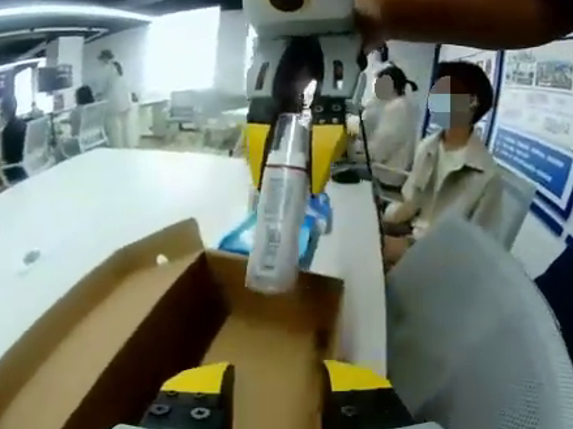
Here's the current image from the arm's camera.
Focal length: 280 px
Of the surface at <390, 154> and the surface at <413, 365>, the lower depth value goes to the surface at <413, 365>.
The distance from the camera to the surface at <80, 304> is twenty-five centimetres.
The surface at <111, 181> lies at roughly sixty-eight centimetres from the camera.
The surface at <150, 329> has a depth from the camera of twenty centimetres.
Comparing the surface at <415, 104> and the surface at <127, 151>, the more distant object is the surface at <415, 104>.
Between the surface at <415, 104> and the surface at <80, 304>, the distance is two hundred nine centimetres.
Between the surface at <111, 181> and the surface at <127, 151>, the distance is thirty-seven centimetres.
